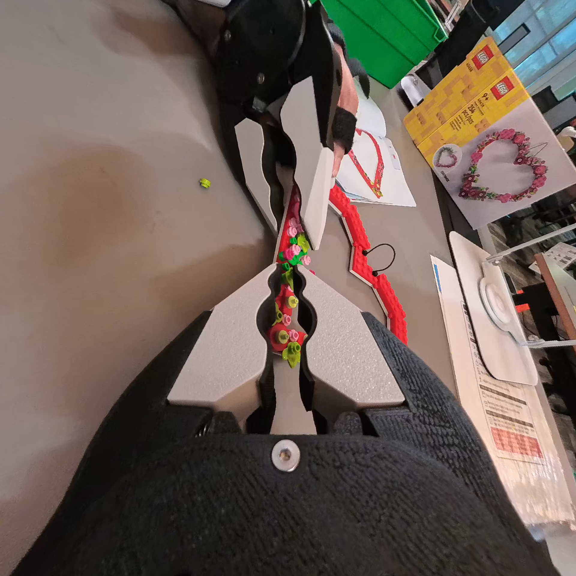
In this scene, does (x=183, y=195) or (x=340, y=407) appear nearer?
(x=340, y=407)

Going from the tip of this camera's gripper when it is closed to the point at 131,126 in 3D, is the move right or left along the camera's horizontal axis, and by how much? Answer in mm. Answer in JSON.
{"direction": "left", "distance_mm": 107}

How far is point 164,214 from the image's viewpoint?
0.156 metres

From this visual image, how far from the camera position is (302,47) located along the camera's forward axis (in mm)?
141

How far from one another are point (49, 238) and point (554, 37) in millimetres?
8164

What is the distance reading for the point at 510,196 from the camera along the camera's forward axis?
1.311 ft

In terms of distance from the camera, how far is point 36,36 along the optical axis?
0.498 feet

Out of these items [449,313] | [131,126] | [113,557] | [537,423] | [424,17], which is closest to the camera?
[113,557]

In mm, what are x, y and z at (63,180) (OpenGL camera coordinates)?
(-124, 59, -133)

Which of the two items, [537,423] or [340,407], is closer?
[340,407]

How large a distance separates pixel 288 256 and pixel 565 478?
47.3 centimetres

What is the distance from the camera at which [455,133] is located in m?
0.403

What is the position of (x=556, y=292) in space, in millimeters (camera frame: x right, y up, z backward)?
(1301, -23, -1171)

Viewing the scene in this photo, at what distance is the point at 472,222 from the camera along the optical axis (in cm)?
45.0

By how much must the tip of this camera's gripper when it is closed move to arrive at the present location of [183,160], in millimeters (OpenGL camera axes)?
(-76, 80, -24)

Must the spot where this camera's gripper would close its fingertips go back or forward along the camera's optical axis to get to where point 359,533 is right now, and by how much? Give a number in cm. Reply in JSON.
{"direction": "back", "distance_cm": 11.3}

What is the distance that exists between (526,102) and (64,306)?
1.863 ft

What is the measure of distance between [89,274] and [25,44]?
0.153 meters

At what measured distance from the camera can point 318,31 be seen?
0.134 metres

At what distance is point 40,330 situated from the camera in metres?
0.108

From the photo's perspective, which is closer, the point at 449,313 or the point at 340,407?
the point at 340,407

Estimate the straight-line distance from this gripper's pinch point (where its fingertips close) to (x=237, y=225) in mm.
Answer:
59

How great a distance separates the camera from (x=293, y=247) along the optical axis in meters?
0.164

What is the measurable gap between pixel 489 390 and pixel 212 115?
1.367 ft

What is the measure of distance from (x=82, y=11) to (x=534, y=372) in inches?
25.42

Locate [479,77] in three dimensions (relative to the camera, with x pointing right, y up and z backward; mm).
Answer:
(284, 313, -359)

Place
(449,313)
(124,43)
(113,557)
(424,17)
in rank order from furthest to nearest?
(424,17)
(449,313)
(124,43)
(113,557)
